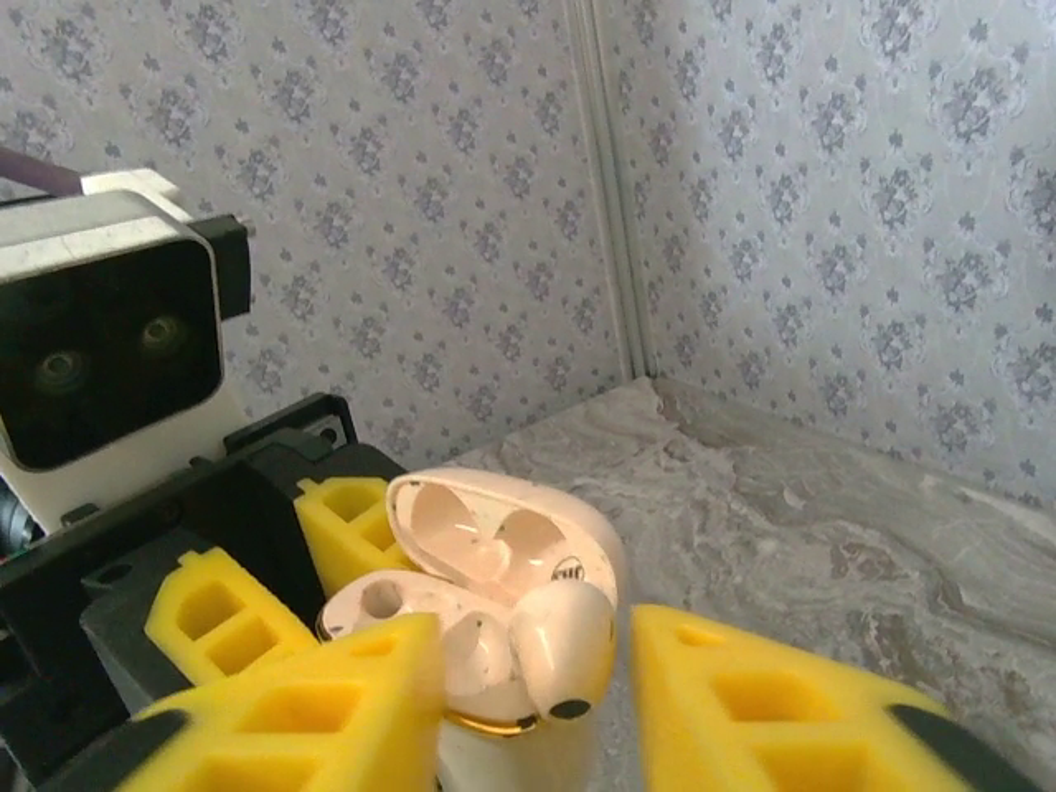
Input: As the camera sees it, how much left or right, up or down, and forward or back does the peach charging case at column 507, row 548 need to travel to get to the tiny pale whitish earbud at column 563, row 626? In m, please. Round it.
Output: right by 0.01 metres, down by 0.00 metres, back by 0.03 metres
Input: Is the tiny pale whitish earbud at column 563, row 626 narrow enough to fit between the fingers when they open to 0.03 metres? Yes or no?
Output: yes
